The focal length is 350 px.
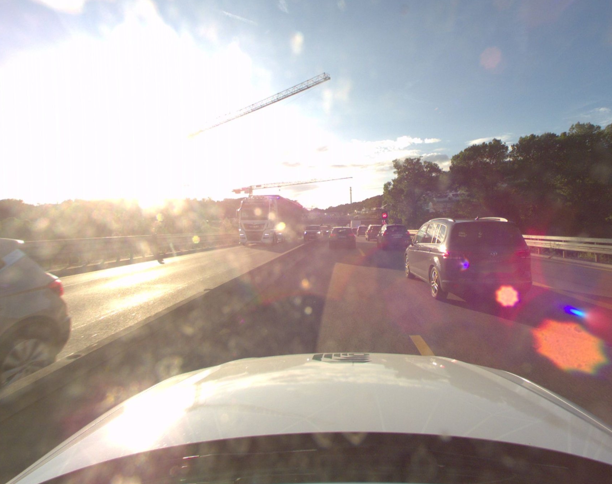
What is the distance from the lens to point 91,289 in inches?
160

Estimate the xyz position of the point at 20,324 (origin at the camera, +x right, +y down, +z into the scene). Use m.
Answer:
(-2.38, 0.67, 3.21)

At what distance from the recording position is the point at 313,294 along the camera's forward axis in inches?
303

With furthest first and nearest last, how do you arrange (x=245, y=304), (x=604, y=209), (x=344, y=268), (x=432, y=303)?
1. (x=604, y=209)
2. (x=344, y=268)
3. (x=245, y=304)
4. (x=432, y=303)

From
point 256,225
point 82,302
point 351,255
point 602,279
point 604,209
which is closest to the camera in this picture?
point 82,302

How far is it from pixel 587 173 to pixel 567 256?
75494 millimetres

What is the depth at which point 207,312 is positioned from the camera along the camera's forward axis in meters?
5.06

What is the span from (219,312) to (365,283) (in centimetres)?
434

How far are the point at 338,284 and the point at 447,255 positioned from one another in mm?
3330

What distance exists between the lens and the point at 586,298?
6530 mm

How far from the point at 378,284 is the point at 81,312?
6330mm

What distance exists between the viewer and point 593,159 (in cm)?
7049

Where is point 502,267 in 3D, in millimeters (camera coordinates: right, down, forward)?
(3343, 424, 5651)

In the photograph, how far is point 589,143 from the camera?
7252 centimetres

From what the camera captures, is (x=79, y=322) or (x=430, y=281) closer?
(x=79, y=322)

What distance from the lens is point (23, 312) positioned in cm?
326

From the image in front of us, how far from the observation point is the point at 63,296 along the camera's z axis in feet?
12.2

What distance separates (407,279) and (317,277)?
2.51m

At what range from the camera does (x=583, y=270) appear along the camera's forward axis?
1035cm

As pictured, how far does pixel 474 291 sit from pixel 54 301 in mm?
5621

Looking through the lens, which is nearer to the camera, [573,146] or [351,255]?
[351,255]

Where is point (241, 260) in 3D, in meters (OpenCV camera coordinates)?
(-2.75, 0.77, 15.81)

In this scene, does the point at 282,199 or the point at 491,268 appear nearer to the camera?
the point at 491,268
